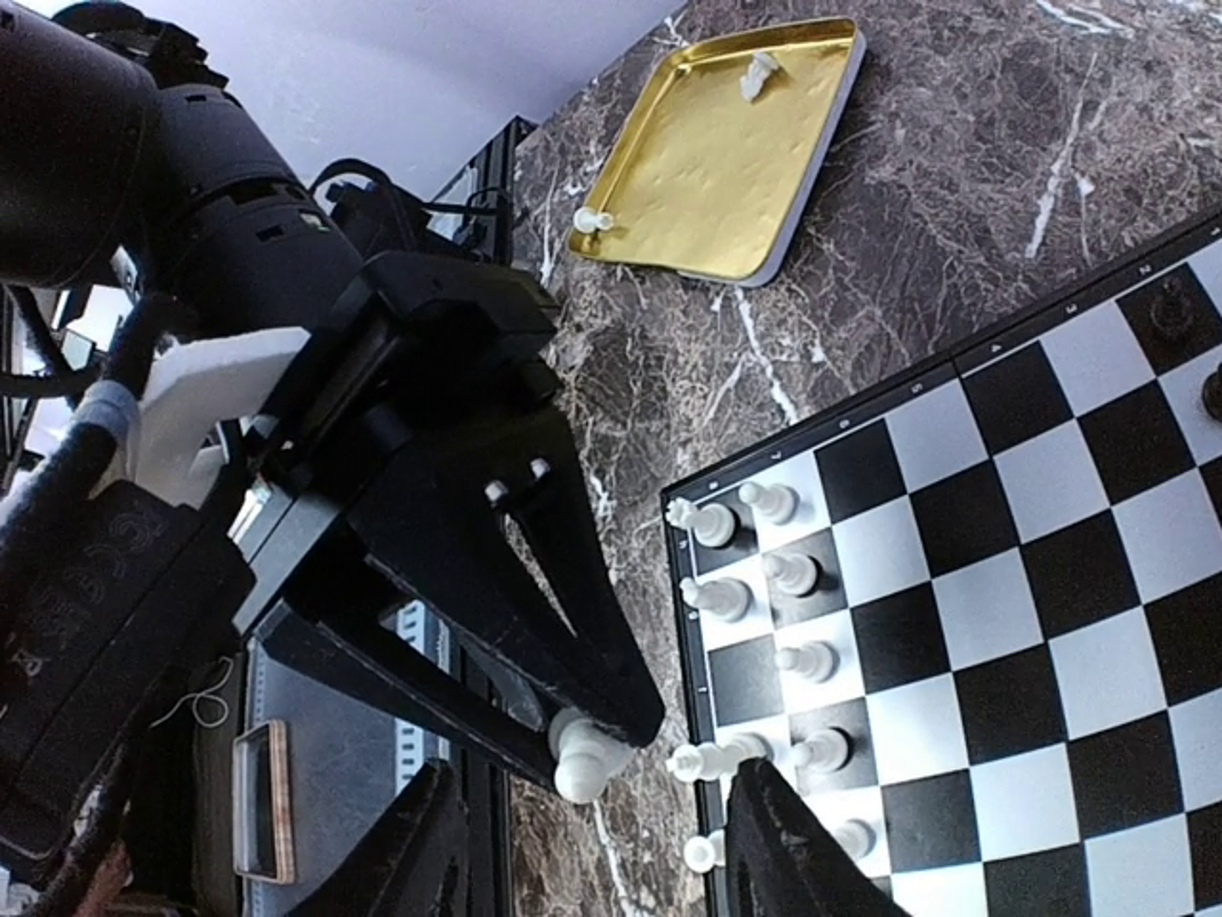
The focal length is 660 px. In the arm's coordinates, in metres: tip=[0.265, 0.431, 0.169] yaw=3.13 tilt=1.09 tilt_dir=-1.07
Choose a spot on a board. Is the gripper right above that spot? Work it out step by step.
Board: pixel (1007, 514)
Going straight down, the gripper lands at: (595, 793)
Gap right in the picture ≈ 0.049 m
Gap up in the picture ≈ 0.068 m
Picture right, in the arm's axes = (cos(yaw), sin(yaw)) = (cos(3.13), sin(3.13)) = (-1.000, 0.012)
Picture up, in the arm's axes = (-sin(yaw), cos(yaw)) = (-0.012, -1.000)
Move = gap right * picture right + gap up * picture up = 0.049 * (-1.000, 0.012) + 0.068 * (-0.012, -1.000) = (-0.050, -0.067) m
New position = tip + move = (0.265, 0.431) + (-0.050, -0.067) = (0.215, 0.364) m
Distance to move = sqrt((-0.050)^2 + (-0.067)^2) = 0.084 m
Lined up (within 0.02 m)? 0.084 >= 0.02, so no
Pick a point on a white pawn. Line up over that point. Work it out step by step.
White pawn: pixel (774, 501)
Going straight down, the gripper lands at: (595, 793)
Gap right in the picture ≈ -0.034 m (measured parallel to the ground, though from here the point appears right of the landing spot)
Gap up in the picture ≈ 0.096 m
Picture right, in the arm's axes = (cos(yaw), sin(yaw)) = (cos(3.13), sin(3.13)) = (-1.000, 0.012)
Picture up, in the arm's axes = (-sin(yaw), cos(yaw)) = (-0.012, -1.000)
Move = gap right * picture right + gap up * picture up = -0.034 * (-1.000, 0.012) + 0.096 * (-0.012, -1.000) = (0.033, -0.096) m
New position = tip + move = (0.265, 0.431) + (0.033, -0.096) = (0.298, 0.335) m
Distance to move = sqrt(0.033^2 + (-0.096)^2) = 0.102 m
Lined up already (within 0.02 m)? 0.102 >= 0.02, so no
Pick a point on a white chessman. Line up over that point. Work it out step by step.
White chessman: pixel (711, 524)
Going straight down, the gripper lands at: (595, 793)
Gap right in the picture ≈ -0.063 m (measured parallel to the ground, though from here the point appears right of the landing spot)
Gap up in the picture ≈ 0.093 m
Picture right, in the arm's axes = (cos(yaw), sin(yaw)) = (cos(3.13), sin(3.13)) = (-1.000, 0.012)
Picture up, in the arm's axes = (-sin(yaw), cos(yaw)) = (-0.012, -1.000)
Move = gap right * picture right + gap up * picture up = -0.063 * (-1.000, 0.012) + 0.093 * (-0.012, -1.000) = (0.062, -0.094) m
New position = tip + move = (0.265, 0.431) + (0.062, -0.094) = (0.327, 0.337) m
Distance to move = sqrt(0.062^2 + (-0.094)^2) = 0.113 m
Lined up already (within 0.02 m)? 0.113 >= 0.02, so no
